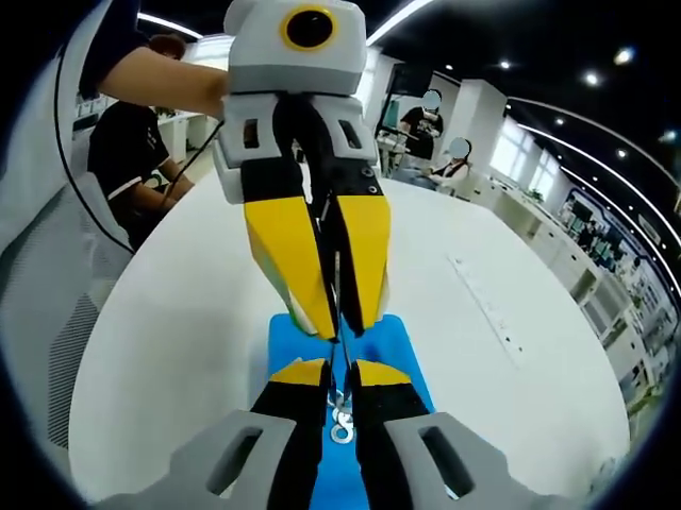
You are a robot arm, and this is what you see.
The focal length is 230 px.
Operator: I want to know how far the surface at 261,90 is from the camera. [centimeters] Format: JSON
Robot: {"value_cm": 9.0}
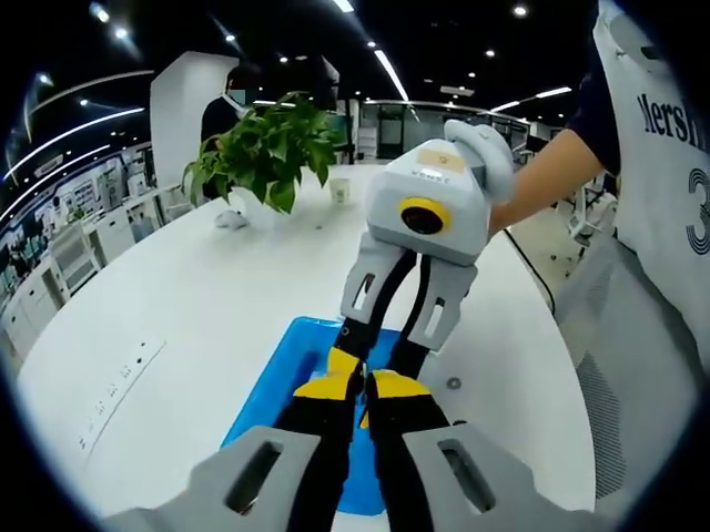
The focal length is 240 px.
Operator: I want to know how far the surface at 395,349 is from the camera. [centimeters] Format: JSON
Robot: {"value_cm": 14.1}
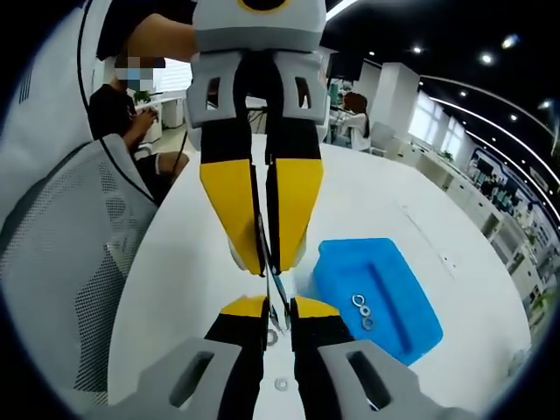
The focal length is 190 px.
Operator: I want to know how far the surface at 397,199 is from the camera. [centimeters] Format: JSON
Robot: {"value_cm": 48.4}
